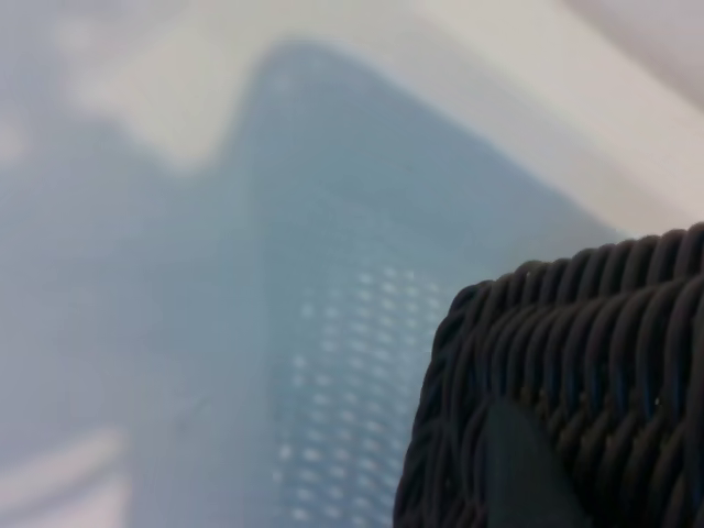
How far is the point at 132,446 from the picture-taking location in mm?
144

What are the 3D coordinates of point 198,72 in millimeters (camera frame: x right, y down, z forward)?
(-50, -55, 178)

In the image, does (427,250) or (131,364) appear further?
(427,250)

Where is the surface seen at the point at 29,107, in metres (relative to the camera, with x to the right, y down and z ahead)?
(-0.087, -0.038, 0.152)

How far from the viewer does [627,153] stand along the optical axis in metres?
0.27

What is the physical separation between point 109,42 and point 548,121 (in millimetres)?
177

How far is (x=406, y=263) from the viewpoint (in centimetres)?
19.9

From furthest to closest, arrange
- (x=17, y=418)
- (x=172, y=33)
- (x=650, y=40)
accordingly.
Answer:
(x=650, y=40) > (x=172, y=33) > (x=17, y=418)

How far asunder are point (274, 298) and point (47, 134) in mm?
75

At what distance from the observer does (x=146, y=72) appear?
0.17m

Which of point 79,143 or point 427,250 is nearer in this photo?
point 79,143

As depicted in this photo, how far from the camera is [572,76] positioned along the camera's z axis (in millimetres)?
266

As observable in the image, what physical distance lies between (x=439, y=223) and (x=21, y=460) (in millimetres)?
144

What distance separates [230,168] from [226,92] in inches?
1.00

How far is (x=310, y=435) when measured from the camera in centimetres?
16.7

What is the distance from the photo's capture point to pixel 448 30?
0.773 ft

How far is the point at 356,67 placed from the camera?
208 mm

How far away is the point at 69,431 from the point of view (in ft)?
0.45

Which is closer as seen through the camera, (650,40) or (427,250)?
(427,250)

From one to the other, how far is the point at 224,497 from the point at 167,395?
3.1 cm

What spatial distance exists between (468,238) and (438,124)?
0.05 m

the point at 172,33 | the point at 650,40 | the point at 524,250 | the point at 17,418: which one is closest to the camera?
the point at 17,418

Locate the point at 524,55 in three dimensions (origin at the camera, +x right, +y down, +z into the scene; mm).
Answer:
(73, -86, 254)
